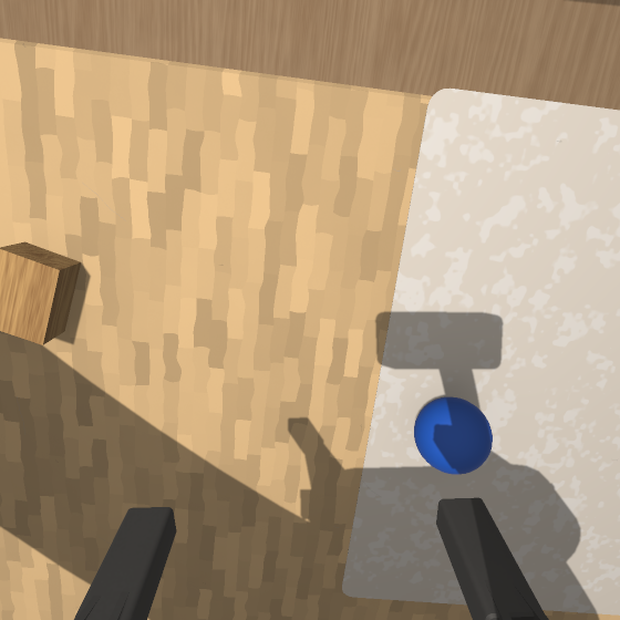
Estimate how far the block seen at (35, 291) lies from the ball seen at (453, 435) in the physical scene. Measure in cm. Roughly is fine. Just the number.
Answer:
21
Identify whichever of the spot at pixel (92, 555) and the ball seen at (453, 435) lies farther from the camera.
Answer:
spot at pixel (92, 555)
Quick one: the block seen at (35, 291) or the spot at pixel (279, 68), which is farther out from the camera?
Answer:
spot at pixel (279, 68)
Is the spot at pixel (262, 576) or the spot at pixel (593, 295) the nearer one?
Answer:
spot at pixel (593, 295)
